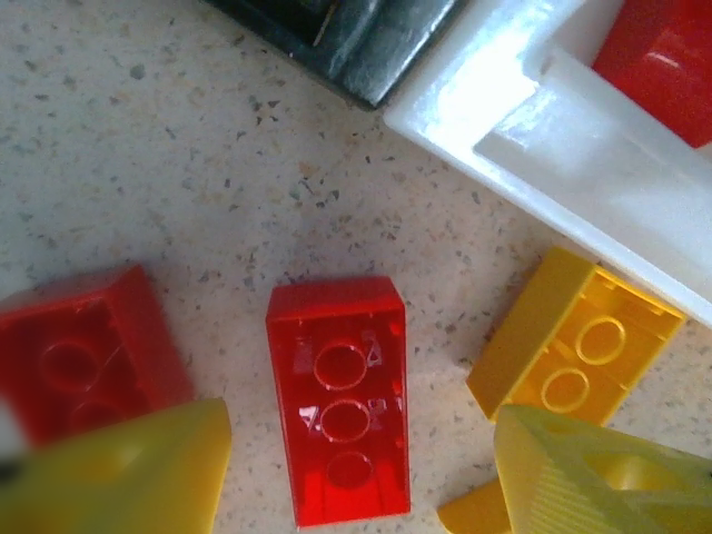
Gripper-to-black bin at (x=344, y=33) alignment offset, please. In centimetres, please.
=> left: 0.3, up: 7.5
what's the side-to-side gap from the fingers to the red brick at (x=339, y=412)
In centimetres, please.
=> left: 0.5
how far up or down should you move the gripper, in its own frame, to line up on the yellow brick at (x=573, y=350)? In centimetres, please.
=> up: 0.4
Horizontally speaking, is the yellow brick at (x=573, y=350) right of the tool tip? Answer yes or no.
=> Yes.
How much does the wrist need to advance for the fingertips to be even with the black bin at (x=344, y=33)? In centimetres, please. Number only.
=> 1.0
